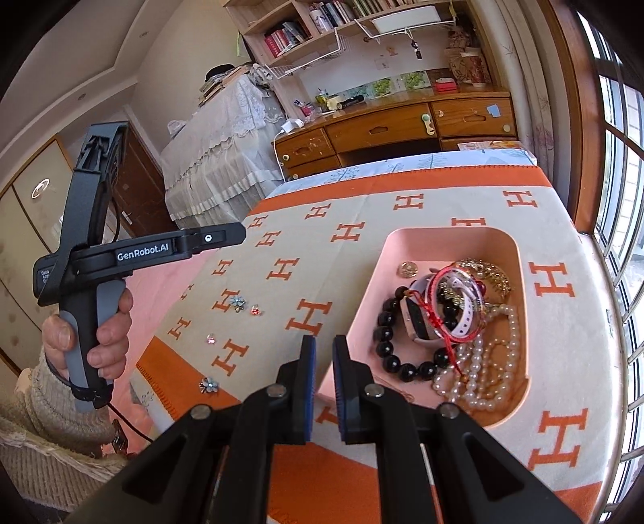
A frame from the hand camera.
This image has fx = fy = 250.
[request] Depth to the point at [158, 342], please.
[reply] about 38.2 cm
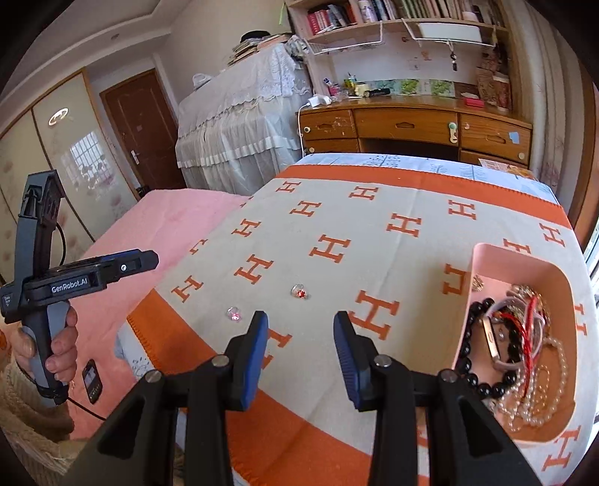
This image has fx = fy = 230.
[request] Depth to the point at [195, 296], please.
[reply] about 30.3 cm
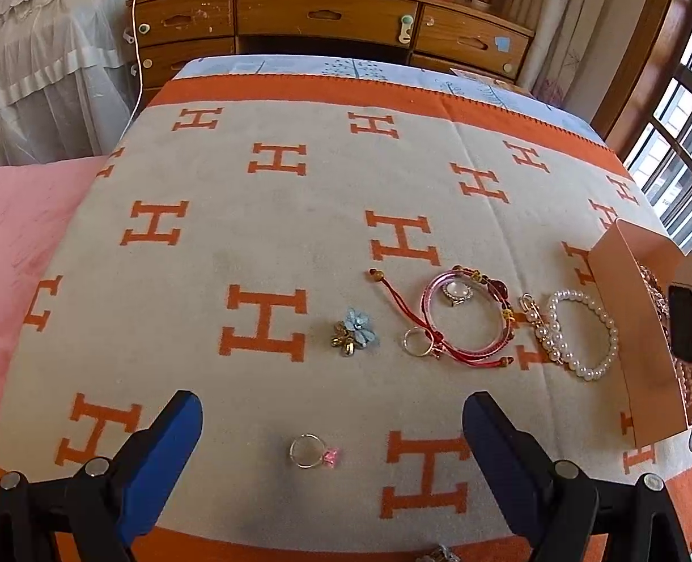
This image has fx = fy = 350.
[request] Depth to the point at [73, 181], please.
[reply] about 42.0 cm
